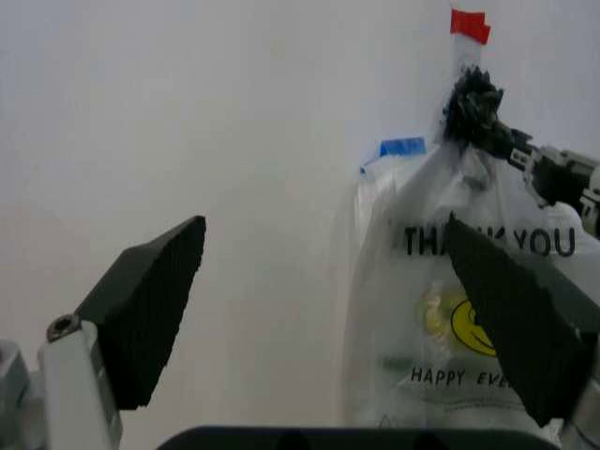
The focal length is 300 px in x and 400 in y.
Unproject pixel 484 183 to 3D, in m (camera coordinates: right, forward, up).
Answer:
(0.253, 0.418, 0.045)

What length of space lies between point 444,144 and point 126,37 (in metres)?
0.450

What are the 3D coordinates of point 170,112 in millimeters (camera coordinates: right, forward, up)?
(-180, 421, 119)

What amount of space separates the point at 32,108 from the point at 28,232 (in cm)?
12.9

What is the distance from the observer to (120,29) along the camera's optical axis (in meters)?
0.409

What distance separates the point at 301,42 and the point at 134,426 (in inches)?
19.10

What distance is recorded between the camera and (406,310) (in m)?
0.430

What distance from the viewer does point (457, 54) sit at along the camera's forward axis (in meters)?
0.442

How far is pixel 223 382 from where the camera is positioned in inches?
17.90

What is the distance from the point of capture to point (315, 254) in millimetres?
450

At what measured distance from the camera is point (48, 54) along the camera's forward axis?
1.329ft

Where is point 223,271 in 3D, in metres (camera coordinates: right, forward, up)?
(-0.111, 0.443, -0.049)

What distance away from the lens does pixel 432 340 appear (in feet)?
1.422

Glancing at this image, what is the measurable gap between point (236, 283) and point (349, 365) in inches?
7.15

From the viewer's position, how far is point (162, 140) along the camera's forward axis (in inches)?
16.68

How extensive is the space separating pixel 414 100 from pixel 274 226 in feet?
0.806

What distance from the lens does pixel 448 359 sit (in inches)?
17.10

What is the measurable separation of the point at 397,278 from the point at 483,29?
0.300m
